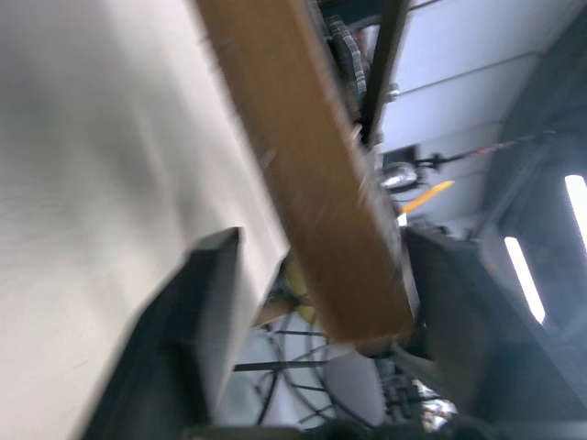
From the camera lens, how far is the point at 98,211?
0.187 meters

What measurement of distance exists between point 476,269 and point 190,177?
0.247 m

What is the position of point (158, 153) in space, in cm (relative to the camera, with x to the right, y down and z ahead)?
(-9.6, -4.8, 25.7)

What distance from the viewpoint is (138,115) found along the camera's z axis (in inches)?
9.68

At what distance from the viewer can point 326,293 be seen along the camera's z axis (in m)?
0.096

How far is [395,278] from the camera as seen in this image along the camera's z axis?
0.092 m

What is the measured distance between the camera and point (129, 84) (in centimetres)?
24.5

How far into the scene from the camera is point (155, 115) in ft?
0.872

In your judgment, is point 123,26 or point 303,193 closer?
point 303,193

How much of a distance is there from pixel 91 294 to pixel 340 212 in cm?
13.7

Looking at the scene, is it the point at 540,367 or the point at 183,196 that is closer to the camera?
the point at 540,367

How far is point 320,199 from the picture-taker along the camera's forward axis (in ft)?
0.305

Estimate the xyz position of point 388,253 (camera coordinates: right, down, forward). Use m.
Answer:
(0.024, 0.008, 0.093)

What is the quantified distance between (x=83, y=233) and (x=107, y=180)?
0.127 feet

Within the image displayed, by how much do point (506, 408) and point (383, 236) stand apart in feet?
0.144

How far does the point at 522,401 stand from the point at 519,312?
18 millimetres

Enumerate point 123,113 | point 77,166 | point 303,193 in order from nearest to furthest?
point 303,193
point 77,166
point 123,113

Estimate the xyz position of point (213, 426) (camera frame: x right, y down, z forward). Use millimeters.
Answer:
(-11, 29, 51)

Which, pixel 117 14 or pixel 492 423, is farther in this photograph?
pixel 117 14

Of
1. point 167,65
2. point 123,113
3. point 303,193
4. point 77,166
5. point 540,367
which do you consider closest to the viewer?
point 540,367

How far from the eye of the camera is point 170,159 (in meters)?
0.269

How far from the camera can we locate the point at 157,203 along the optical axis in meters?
0.239

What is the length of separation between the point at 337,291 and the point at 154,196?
179mm
